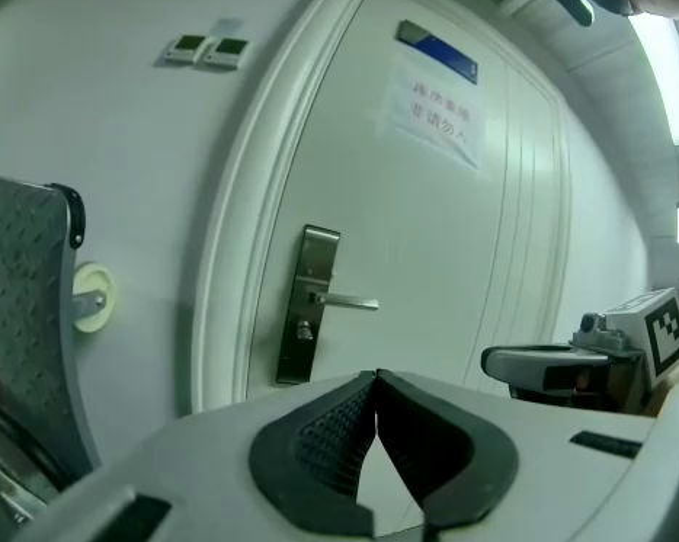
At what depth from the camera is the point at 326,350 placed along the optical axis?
453 millimetres

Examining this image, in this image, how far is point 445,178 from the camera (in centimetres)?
47.5

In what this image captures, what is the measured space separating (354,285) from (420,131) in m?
0.40

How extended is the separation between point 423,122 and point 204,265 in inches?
22.61

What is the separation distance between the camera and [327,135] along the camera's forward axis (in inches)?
16.31

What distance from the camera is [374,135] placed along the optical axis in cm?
43.2

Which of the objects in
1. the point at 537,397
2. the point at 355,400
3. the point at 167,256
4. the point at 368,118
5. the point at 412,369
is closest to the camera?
the point at 355,400

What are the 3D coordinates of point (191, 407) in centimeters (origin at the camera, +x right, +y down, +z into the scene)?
(-32.7, 29.6, 39.6)

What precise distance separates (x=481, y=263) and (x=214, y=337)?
2.123 ft

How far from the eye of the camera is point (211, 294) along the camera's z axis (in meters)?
0.38

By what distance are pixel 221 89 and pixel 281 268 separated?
401mm

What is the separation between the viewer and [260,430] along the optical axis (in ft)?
0.19

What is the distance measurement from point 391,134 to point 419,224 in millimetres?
219

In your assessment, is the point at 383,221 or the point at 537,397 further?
the point at 383,221

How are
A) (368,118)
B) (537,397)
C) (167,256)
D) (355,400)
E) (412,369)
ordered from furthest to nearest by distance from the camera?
(412,369) > (368,118) > (167,256) > (537,397) > (355,400)

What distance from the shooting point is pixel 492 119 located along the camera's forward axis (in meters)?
0.49

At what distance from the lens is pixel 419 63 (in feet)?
1.42

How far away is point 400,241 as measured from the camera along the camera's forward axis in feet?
1.53

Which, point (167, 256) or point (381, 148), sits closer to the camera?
point (167, 256)

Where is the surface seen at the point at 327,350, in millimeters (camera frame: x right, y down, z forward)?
(-26, 169, 454)

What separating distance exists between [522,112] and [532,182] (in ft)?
0.90

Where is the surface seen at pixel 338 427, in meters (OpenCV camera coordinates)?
(-0.002, 0.058, 0.072)

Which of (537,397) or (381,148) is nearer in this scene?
(537,397)
